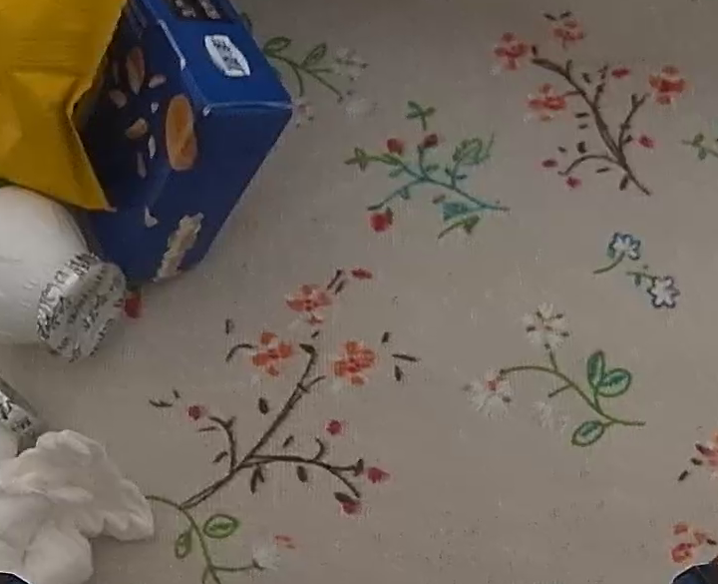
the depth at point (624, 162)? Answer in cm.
Maybe 19.4 cm.

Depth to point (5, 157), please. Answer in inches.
Approximately 6.5 in.

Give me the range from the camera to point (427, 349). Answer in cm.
Looks like 17.8 cm.

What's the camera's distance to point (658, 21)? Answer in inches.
It's about 7.0 in away.

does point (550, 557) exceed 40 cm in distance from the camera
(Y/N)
N

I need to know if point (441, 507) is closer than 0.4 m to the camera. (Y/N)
Y

